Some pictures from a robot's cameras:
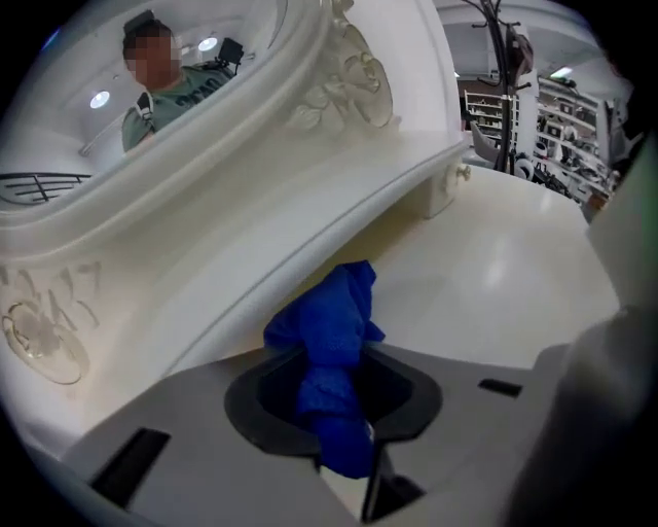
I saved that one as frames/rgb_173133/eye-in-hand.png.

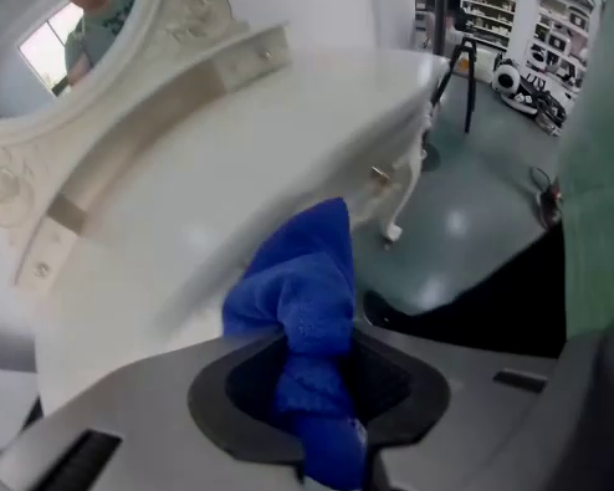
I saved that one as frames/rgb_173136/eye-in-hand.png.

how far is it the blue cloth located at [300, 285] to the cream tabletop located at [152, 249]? 148 millimetres
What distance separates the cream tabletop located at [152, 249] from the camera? 145 millimetres
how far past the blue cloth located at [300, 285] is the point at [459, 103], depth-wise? 1087 millimetres
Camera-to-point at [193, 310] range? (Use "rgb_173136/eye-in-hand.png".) 134 millimetres
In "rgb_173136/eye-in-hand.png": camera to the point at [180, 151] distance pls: 218 millimetres
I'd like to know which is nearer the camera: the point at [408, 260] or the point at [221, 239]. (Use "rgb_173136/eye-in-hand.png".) the point at [221, 239]
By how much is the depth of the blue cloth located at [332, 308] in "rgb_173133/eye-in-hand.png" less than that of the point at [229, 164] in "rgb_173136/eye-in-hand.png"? 79 millimetres
